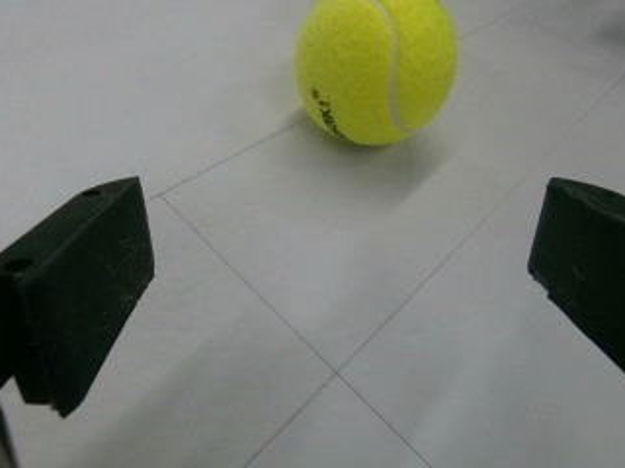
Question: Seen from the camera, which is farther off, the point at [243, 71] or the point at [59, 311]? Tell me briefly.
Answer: The point at [243, 71] is the more distant one.

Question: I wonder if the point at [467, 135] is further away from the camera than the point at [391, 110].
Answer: Yes.

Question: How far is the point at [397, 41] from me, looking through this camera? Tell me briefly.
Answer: It's 14.8 cm away.

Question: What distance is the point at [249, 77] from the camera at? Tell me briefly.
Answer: Its depth is about 21.4 cm.

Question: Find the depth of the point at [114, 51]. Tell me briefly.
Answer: 21.2 cm or so.

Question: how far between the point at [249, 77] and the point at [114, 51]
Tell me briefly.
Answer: approx 6.9 cm

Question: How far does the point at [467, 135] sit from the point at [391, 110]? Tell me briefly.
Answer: I get 7.3 cm.

